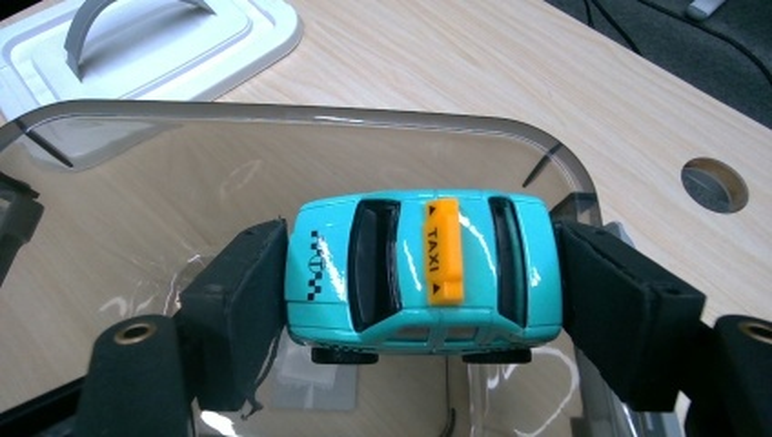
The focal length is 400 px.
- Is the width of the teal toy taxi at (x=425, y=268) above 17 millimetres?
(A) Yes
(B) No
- A
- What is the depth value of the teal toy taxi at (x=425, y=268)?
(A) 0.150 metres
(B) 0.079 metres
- B
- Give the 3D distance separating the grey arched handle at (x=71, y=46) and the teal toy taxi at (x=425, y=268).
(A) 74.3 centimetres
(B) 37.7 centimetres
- B
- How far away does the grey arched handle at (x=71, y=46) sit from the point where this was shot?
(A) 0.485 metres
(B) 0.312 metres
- B
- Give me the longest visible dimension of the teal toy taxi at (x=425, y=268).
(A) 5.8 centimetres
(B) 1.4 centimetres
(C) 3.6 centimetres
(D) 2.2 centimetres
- A
